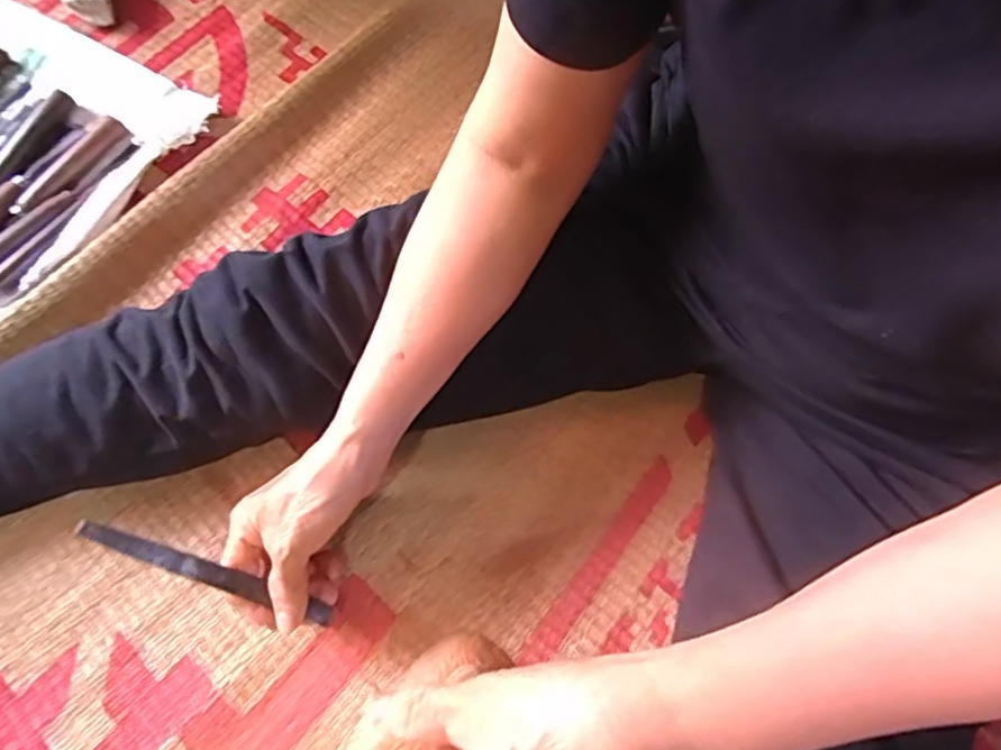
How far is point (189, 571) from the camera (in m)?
0.404
